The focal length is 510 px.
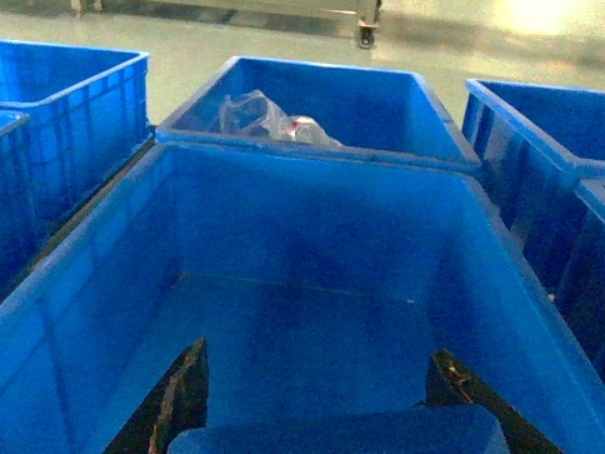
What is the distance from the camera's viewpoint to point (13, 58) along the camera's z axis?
0.961 metres

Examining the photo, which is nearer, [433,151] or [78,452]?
[78,452]

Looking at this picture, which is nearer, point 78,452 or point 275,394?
point 78,452

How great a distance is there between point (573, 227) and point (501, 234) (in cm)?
17.3

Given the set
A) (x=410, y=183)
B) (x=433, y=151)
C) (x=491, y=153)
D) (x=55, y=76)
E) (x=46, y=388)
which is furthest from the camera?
(x=55, y=76)

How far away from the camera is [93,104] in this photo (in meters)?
0.742

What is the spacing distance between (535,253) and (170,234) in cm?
42.8

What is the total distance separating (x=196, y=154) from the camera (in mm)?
518

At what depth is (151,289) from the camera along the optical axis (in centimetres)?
49.0

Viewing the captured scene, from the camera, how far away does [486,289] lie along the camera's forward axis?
0.398m

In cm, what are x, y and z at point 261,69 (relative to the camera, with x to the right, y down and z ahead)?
(-7.7, -29.2, 94.5)

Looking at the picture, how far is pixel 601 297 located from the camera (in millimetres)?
465

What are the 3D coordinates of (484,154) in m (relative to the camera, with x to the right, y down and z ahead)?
(0.292, -0.116, 0.833)

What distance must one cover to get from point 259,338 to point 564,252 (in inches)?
13.16

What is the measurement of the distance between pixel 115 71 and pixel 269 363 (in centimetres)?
57.4

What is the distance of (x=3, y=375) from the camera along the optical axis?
0.247 meters

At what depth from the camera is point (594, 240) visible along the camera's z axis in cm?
48.5
